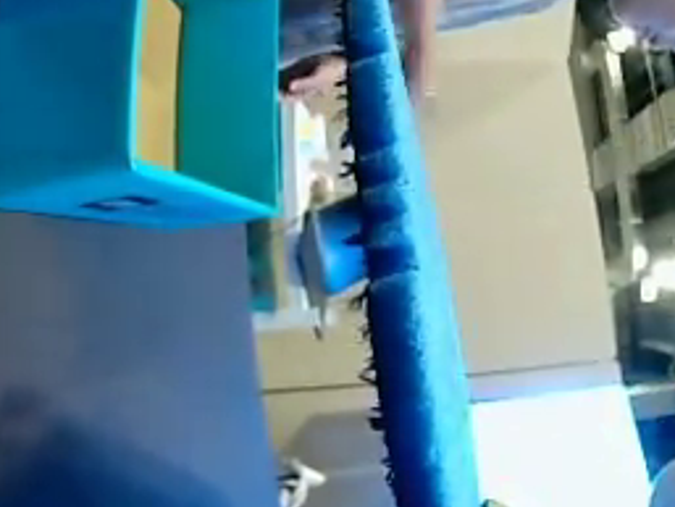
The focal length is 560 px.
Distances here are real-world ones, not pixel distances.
Query: Measure the point at (589, 295) to the point at (366, 450), straight line. Use a full sentence.
Result: Taking depth into account, the point at (589, 295) and the point at (366, 450) are 1.17 m apart.
Query: Need depth of the point at (366, 450) from the camera. Use a full sentence.
Result: From the viewpoint of this photo, the point at (366, 450) is 2.12 m away.
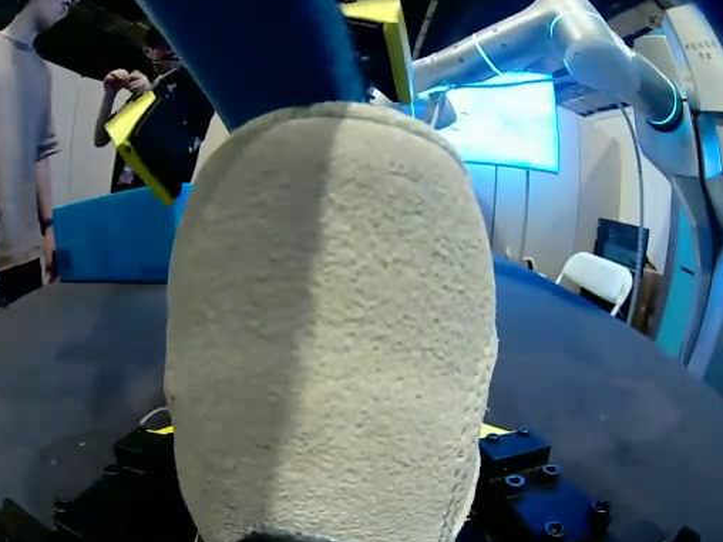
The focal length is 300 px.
Query: Measure the point at (491, 157) to the point at (404, 211), straight line. Use a full sentence.
Result: Taking depth into account, the point at (491, 157) and the point at (404, 211) are 1.97 m apart.
Query: Need depth of the point at (404, 211) from the camera. Use a full sentence.
Result: From the viewpoint of this photo, the point at (404, 211) is 0.05 m away.
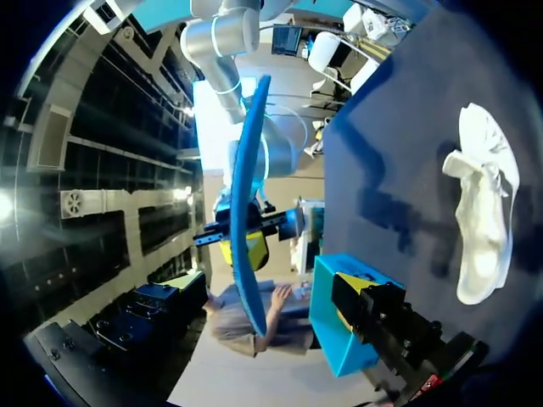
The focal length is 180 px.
Query: Measure the point at (258, 361) to the point at (193, 142), straight line. Use a full sentence.
Result: Taking depth into account, the point at (258, 361) and the point at (193, 142) are 6.21 m apart.
Query: Need depth of the point at (193, 142) from the camera. Use a full sentence.
Result: From the viewpoint of this photo, the point at (193, 142) is 5.51 m away.
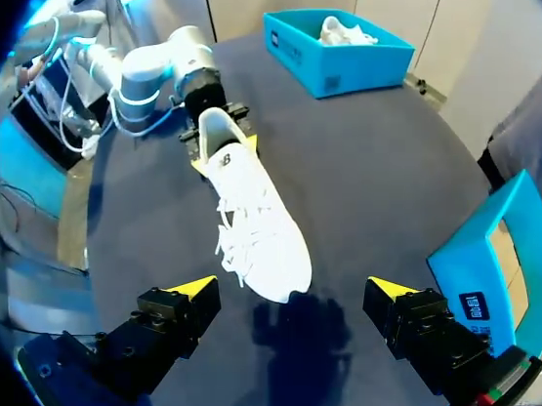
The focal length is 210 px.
Query: Measure the point at (437, 244) to the point at (148, 300), straight line. Use a full sentence.
Result: Taking depth into account, the point at (437, 244) and the point at (148, 300) are 0.40 m apart.
Query: Need depth of the point at (437, 244) from the camera. Use a full sentence.
Result: From the viewpoint of this photo, the point at (437, 244) is 0.27 m away.
